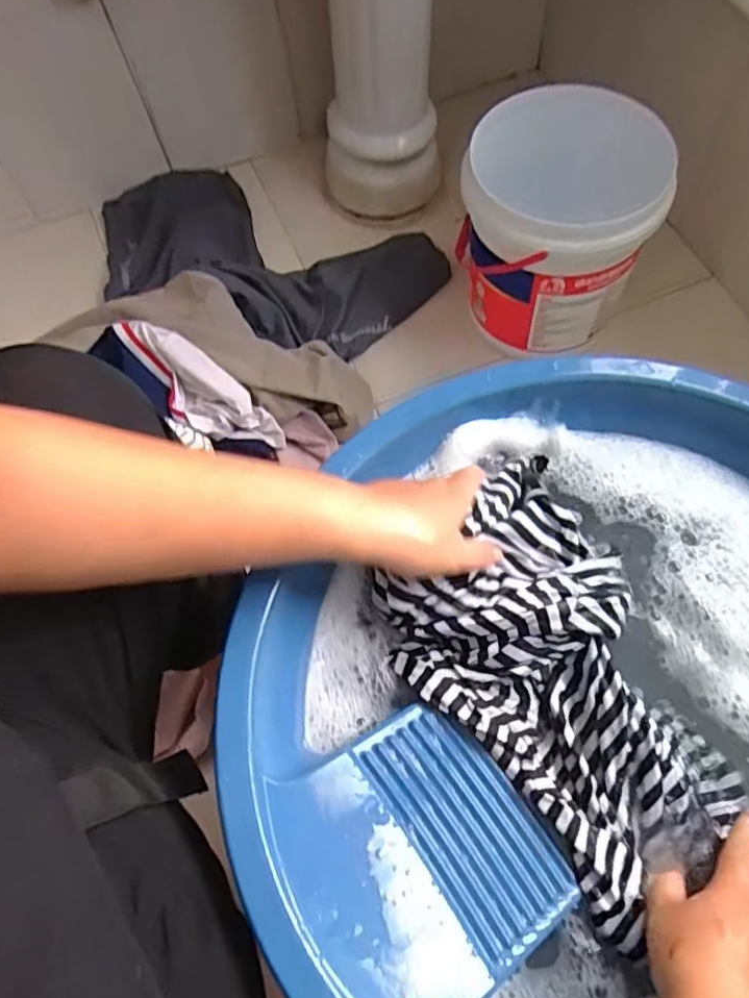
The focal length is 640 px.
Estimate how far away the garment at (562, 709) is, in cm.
43.1
